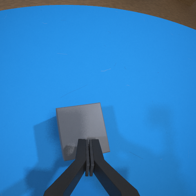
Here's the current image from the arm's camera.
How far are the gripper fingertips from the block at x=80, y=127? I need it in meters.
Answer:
0.022 meters
